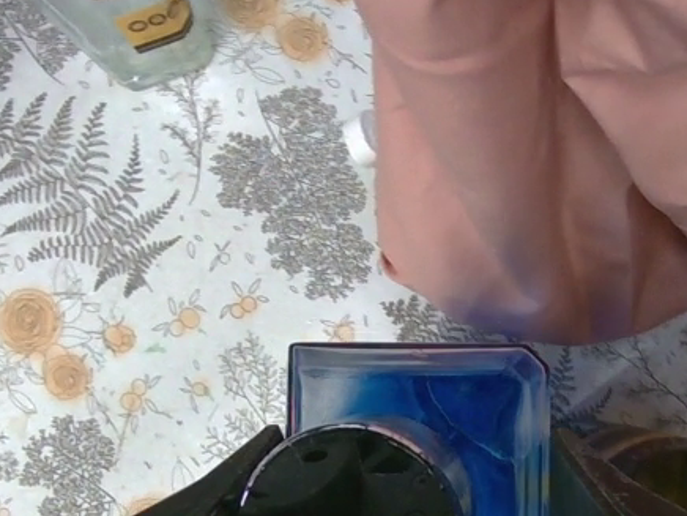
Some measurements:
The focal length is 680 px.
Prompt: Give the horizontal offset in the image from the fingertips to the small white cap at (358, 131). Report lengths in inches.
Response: 1.5 in left

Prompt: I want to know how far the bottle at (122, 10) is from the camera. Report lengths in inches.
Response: ~13.0 in

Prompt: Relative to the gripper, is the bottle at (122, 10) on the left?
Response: yes

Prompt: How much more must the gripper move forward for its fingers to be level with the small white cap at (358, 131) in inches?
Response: ~11.4 in

